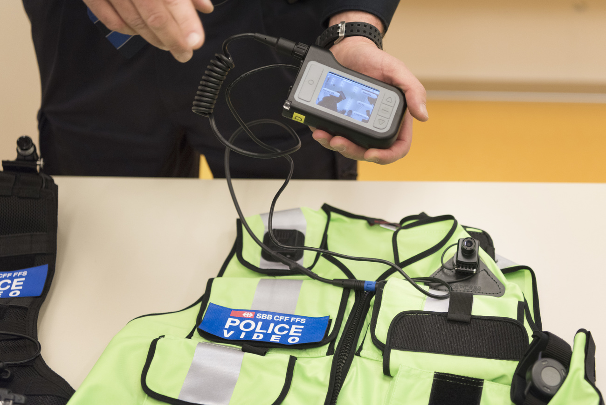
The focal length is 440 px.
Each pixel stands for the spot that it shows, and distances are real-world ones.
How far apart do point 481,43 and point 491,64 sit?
0.37ft

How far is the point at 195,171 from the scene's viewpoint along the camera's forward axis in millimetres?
1232

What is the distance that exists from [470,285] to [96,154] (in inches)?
33.8

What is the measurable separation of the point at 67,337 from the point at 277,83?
0.60 m

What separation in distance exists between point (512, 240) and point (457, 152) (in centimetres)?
157

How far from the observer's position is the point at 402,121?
0.69 meters

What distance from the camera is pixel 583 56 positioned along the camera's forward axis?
2131mm

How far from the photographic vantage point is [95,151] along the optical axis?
3.38 ft

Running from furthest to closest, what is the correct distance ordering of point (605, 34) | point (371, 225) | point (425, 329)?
point (605, 34) > point (371, 225) > point (425, 329)

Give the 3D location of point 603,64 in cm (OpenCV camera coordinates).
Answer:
(146, -67, 214)

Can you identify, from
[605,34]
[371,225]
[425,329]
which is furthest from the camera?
[605,34]

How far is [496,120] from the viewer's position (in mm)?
2377

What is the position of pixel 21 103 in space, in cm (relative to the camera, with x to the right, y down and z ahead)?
(-119, -42, 187)

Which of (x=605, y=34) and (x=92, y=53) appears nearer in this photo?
(x=92, y=53)

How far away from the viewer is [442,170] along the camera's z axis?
2.26 meters

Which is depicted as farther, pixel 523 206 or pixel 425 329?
pixel 523 206

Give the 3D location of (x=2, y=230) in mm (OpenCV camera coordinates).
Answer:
(-547, 51, 804)

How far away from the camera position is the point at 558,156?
2.25 metres

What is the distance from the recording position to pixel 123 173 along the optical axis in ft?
3.53

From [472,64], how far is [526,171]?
1.95 ft

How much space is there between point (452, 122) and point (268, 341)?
6.81 feet

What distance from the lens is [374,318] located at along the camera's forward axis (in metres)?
0.64

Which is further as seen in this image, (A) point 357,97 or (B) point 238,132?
(B) point 238,132
